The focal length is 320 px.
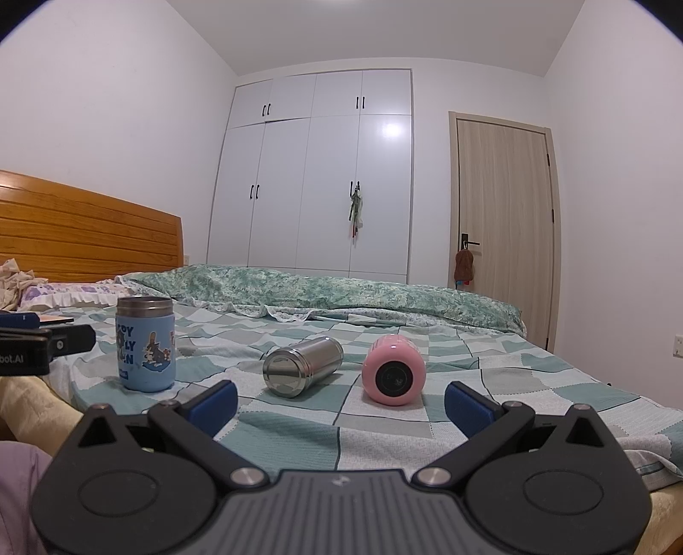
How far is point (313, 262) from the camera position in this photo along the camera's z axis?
8.015 feet

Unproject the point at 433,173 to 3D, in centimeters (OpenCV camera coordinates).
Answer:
(68.8, -104.1, 222.6)

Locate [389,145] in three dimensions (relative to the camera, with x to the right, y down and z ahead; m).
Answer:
(0.365, -1.296, 2.278)

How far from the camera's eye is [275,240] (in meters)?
2.500

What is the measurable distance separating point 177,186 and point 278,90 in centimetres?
133.4

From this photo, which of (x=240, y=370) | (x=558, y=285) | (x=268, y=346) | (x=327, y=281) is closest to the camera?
(x=240, y=370)

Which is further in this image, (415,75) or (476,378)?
(415,75)

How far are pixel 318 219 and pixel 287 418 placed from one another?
229.0 centimetres

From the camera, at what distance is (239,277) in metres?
1.428

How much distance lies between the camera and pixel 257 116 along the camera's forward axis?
2489 millimetres

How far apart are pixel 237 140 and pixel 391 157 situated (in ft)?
4.717

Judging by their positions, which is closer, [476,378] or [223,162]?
[476,378]

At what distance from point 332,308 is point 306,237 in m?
1.416

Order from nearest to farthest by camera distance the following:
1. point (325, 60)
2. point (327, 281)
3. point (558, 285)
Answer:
point (327, 281) → point (558, 285) → point (325, 60)

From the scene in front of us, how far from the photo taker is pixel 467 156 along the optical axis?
216.1 cm

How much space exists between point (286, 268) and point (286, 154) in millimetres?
995

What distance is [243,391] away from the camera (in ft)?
1.255

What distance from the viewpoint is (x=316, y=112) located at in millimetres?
2376

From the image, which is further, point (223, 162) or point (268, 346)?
point (223, 162)

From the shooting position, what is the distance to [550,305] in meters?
2.094

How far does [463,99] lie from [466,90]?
0.385 feet

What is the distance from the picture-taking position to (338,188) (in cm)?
237.7

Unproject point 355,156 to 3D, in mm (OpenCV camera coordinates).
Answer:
(97, -1208, 2335)
